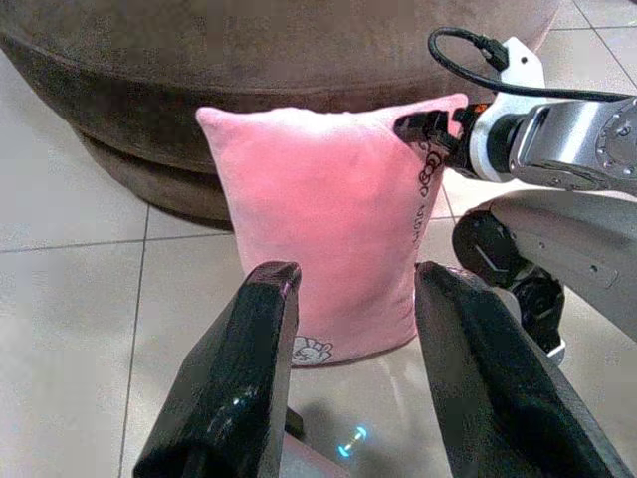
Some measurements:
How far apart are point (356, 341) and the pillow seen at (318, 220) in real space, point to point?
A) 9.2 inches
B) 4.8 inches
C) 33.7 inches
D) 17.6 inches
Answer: A
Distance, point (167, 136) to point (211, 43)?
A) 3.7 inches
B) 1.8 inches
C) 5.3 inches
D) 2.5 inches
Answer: C
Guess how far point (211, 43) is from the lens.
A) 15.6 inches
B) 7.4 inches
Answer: A
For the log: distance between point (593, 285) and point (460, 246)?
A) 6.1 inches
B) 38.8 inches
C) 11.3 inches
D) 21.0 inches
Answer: A
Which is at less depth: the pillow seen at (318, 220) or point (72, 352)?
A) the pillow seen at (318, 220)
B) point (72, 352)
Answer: A
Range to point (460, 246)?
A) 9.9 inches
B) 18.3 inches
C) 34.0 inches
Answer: B
